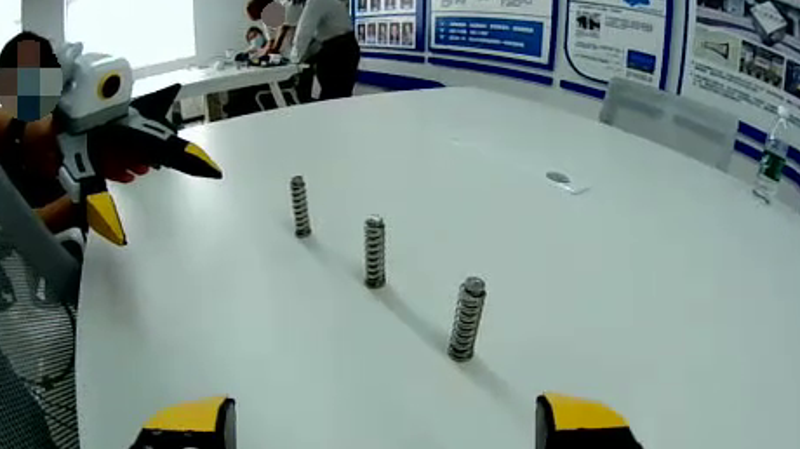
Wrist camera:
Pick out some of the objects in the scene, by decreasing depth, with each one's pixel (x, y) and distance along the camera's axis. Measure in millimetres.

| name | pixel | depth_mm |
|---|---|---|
| gray mesh chair | [686, 126] | 705 |
| metal spring | [298, 187] | 320 |
| metal spring | [374, 227] | 255 |
| metal spring | [470, 303] | 195 |

